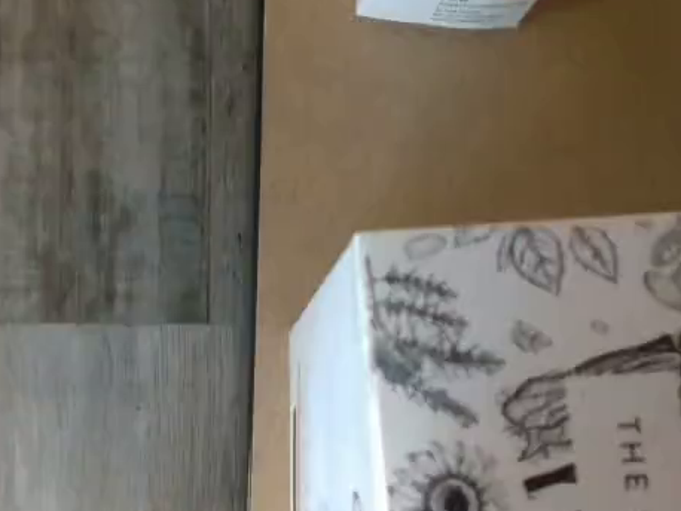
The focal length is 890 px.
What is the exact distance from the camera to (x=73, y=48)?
376 mm

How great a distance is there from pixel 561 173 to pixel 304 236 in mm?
93

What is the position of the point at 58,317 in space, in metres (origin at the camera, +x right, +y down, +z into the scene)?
(-0.112, 0.025, 0.358)

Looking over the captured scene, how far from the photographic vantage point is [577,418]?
4.43 inches

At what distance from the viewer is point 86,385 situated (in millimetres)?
355

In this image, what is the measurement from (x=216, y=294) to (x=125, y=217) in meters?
0.048

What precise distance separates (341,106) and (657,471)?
21.6 centimetres

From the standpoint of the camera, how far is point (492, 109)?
0.314 meters

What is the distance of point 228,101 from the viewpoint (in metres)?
0.381

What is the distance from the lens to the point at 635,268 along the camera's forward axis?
11.7 centimetres

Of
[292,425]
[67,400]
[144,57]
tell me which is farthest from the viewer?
[144,57]

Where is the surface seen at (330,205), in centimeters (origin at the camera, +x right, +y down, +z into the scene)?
(-0.3, -1.7, 30.4)

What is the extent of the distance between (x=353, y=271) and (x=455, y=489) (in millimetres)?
31

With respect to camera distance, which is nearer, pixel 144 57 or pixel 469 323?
pixel 469 323

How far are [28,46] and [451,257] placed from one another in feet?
1.005

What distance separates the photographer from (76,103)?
0.373m

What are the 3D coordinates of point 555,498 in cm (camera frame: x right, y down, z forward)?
(2.7, 3.0, 11.0)

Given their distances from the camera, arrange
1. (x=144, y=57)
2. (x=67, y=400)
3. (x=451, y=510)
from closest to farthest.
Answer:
(x=451, y=510) → (x=67, y=400) → (x=144, y=57)

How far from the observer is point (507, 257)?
0.116 metres

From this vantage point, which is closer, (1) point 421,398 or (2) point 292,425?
(1) point 421,398

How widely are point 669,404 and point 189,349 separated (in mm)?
270

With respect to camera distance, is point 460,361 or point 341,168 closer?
point 460,361

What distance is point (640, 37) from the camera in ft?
1.063
